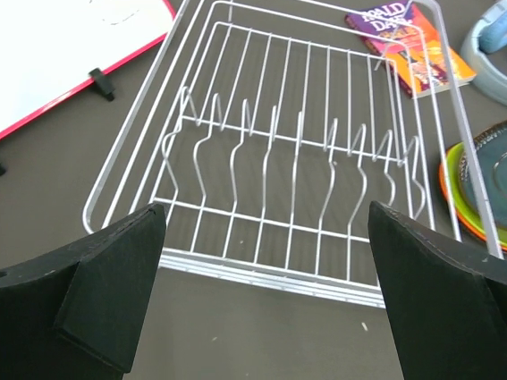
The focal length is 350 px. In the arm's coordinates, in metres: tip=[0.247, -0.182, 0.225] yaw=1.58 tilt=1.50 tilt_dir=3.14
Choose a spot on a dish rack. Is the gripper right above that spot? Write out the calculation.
Dish rack: pixel (243, 88)
Spot straight below the gripper: (225, 318)
Gap right in the image ≈ 0.002 m
Gap up in the image ≈ 0.286 m
Image right, in the arm's axes = (cos(yaw), sin(yaw)) = (cos(1.58), sin(1.58)) = (-0.009, 1.000)
Image up, in the arm's axes = (-sin(yaw), cos(yaw)) = (-1.000, -0.009)
Move = gap right × image right + gap up × image up = 0.002 × (-0.009, 1.000) + 0.286 × (-1.000, -0.009) = (-0.286, -0.001) m
Goal = tip + move = (0.247, -0.182) + (-0.286, -0.001) = (-0.039, -0.183) m
Distance to move = √((-0.286)² + (-0.001)²) = 0.286 m
Lined up (within 0.02 m)? 0.286 ≥ 0.02, so no
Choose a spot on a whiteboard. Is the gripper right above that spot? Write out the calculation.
Whiteboard: pixel (58, 15)
Spot straight below the gripper: (225, 318)
Gap right in the image ≈ -0.216 m
Gap up in the image ≈ 0.290 m
Image right, in the arm's axes = (cos(yaw), sin(yaw)) = (cos(1.58), sin(1.58)) = (-0.009, 1.000)
Image up, in the arm's axes = (-sin(yaw), cos(yaw)) = (-1.000, -0.009)
Move = gap right × image right + gap up × image up = -0.216 × (-0.009, 1.000) + 0.290 × (-1.000, -0.009) = (-0.288, -0.219) m
Goal = tip + move = (0.247, -0.182) + (-0.288, -0.219) = (-0.041, -0.401) m
Distance to move = √((-0.288)² + (-0.219)²) = 0.362 m
Lined up (within 0.02 m)? 0.362 ≥ 0.02, so no
